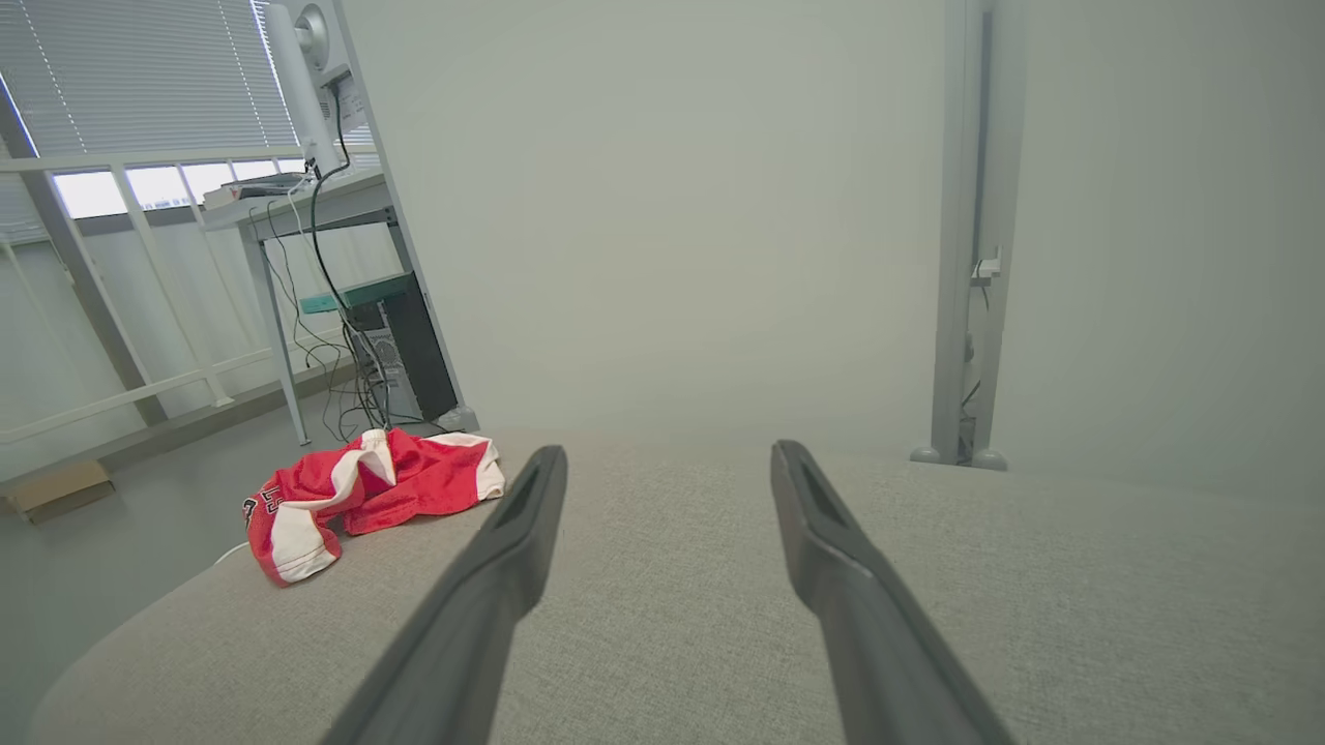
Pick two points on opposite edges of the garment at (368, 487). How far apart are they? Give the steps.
Actual span ≈ 8.4 cm
Edge pixels: (350, 444), (385, 527)
Span in the image = √((385 - 350)² + (527 - 444)²) = 90 px
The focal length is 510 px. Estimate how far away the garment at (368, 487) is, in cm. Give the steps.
Distance = focal length × actual span / span in the image = 510 × 8.4 / 90 = 47.6 cm
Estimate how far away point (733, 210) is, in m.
0.706
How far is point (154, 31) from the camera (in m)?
1.881
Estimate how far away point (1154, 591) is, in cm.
26.4
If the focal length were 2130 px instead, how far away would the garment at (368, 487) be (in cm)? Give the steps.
Distance = focal length × actual span / span in the image = 2130 × 8.4 / 90 = 198.8 cm
